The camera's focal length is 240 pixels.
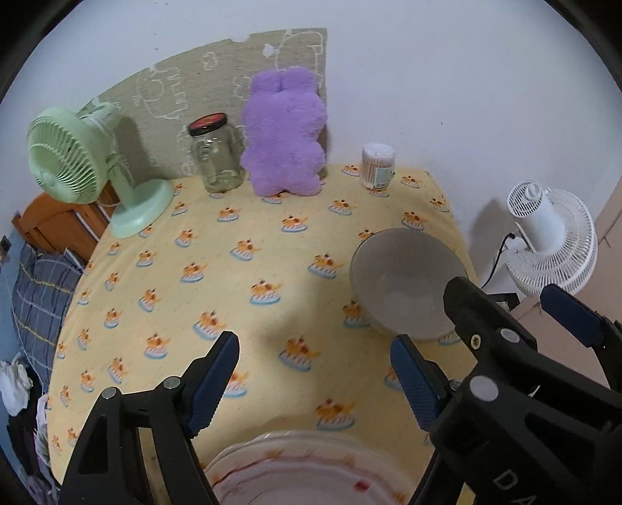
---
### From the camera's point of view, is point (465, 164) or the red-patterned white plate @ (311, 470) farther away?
Point (465, 164)

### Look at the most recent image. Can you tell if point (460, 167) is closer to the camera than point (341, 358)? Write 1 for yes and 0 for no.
0

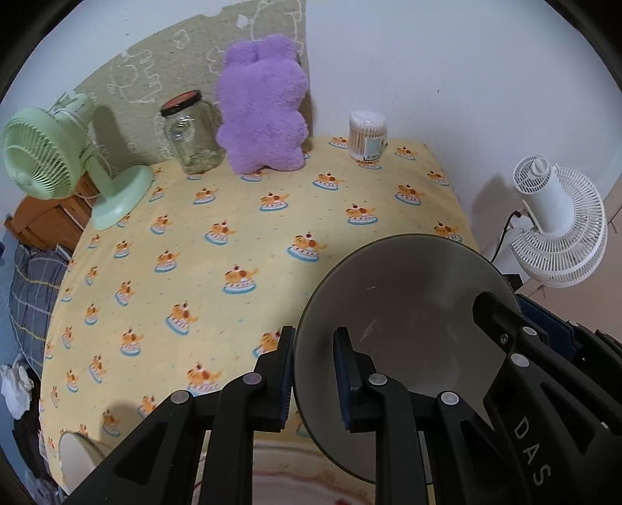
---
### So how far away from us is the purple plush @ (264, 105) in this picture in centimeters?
25 centimetres

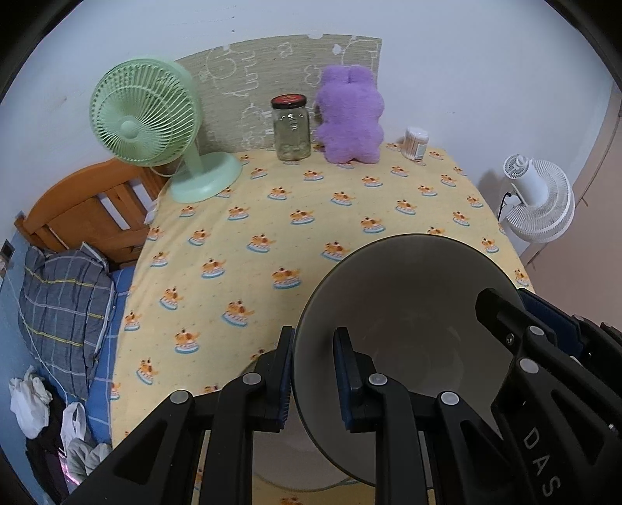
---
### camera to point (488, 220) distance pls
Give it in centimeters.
38 centimetres

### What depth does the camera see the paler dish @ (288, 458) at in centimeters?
20 centimetres

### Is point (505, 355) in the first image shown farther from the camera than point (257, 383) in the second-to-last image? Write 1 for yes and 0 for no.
0

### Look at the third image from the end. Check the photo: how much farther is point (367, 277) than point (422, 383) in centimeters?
16 centimetres

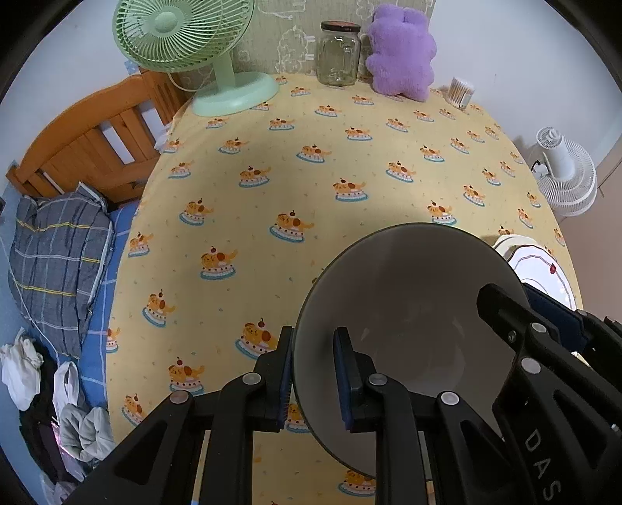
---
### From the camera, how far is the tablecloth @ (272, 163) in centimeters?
28 centimetres

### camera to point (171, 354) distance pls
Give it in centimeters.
19 centimetres

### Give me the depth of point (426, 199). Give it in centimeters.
26 centimetres

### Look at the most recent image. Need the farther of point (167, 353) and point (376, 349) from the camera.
Point (167, 353)

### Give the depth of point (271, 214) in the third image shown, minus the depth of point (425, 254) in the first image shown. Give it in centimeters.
15 centimetres

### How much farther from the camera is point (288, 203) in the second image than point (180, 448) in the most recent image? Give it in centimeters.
26 centimetres

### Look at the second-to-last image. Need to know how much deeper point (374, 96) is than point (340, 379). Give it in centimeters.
29 centimetres

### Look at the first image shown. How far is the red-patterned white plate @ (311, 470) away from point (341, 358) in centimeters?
12 centimetres

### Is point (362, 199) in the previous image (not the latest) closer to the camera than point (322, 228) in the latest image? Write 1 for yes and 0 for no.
0

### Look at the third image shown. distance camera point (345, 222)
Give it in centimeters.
38 centimetres

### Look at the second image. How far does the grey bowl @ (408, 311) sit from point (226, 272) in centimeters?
20 centimetres

